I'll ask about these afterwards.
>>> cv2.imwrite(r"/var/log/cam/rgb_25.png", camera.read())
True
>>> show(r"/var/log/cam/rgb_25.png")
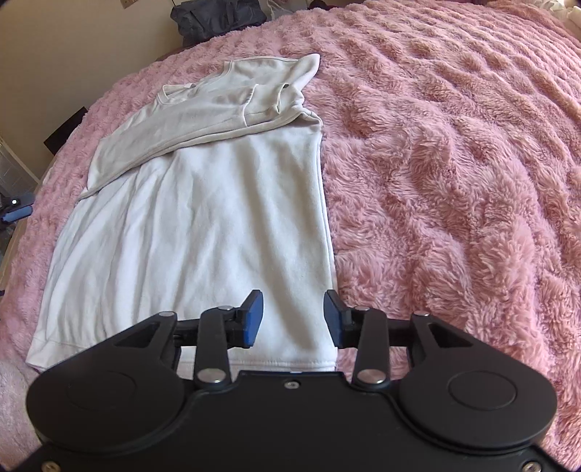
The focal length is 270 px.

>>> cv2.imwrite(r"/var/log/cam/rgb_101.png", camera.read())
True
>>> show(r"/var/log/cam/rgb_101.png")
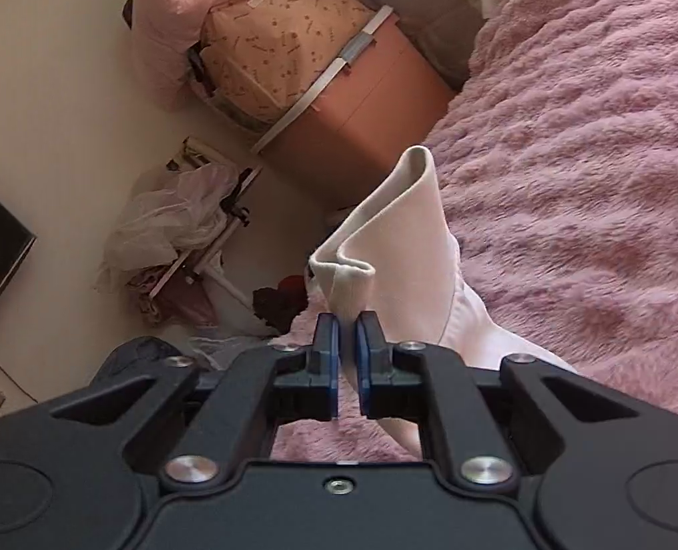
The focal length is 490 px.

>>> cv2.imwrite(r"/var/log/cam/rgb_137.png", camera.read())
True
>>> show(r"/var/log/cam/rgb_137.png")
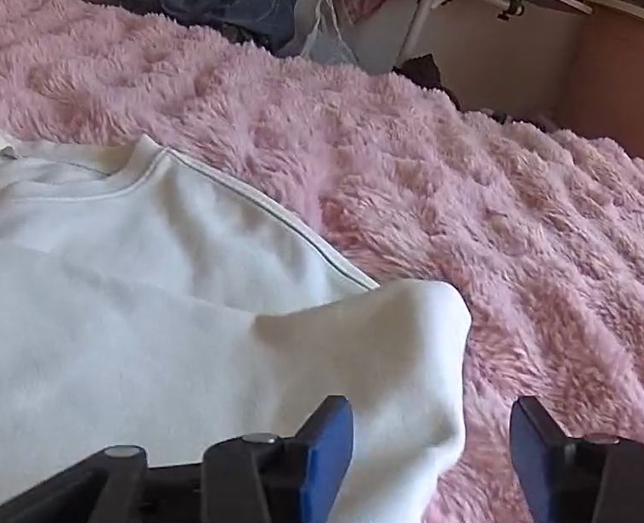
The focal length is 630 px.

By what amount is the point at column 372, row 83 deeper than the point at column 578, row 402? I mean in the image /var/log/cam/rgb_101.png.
113.7 centimeters

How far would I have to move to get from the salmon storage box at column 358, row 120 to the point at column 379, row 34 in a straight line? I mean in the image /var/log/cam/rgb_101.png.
25.4 centimeters

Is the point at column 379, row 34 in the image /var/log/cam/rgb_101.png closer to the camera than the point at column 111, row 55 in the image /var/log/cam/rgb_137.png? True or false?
false

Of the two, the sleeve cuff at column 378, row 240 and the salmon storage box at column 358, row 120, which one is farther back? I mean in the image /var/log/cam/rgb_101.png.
the salmon storage box

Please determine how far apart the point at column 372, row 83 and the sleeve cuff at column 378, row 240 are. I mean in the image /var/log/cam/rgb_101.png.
117.3 centimeters

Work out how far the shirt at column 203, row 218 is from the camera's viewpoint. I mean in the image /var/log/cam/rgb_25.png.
28.2 centimeters

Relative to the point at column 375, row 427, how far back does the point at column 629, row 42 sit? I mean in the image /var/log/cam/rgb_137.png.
97.3 centimeters

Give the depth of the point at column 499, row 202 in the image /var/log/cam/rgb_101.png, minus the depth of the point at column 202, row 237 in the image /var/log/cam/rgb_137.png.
25.6 centimeters

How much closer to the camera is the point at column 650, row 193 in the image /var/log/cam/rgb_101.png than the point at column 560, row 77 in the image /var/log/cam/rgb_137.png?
118.6 centimeters

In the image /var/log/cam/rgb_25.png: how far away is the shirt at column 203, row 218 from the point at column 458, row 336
26.4 centimeters

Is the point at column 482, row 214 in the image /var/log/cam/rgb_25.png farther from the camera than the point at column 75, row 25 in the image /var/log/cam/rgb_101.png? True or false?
false

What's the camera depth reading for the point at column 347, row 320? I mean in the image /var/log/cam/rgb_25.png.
9.5 centimeters

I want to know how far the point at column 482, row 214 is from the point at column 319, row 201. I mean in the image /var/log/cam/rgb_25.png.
15.2 centimeters

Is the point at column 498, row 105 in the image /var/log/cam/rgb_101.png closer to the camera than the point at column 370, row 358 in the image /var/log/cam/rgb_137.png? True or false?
false

